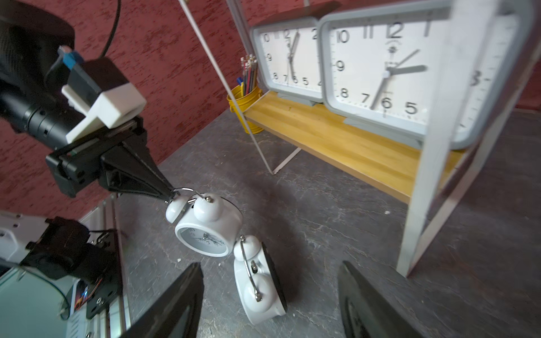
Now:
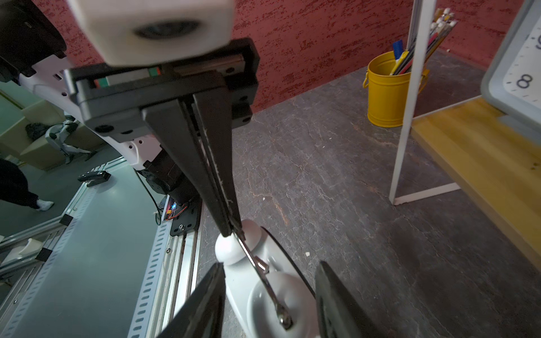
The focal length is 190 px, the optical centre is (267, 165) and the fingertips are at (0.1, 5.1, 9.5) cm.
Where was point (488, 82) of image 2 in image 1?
[265, 81]
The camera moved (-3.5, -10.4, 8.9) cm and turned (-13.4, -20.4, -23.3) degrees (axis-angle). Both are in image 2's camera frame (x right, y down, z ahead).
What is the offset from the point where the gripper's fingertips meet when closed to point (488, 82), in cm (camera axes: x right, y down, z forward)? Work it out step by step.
Match in image 1: (265, 81)
Lens distortion: small
Corrected for the turn = (265, 81) rotated by (13.4, 20.4, 23.3) degrees = (394, 32)
Parallax in x = 394 - 488 = -94 px
Pixels from centre = 394 - 267 = 127 px
Depth = (focal length * move right - pixels from centre * move ahead) / parallax = (190 * (-3.5) - 127 * 8.9) / (-94) = (-665 - 1130.3) / (-94) = -1795.3 / (-94) = 19.1 cm
Right of the camera ~ 22.4 cm
Down from the camera ~ -7.8 cm
From the fingertips = (right, down, depth) - fingertips = (22.4, -7.8, 19.1) - (0.1, 5.1, 9.5) = (22.3, -12.9, 9.6) cm
Is that point where the fingertips would close? no
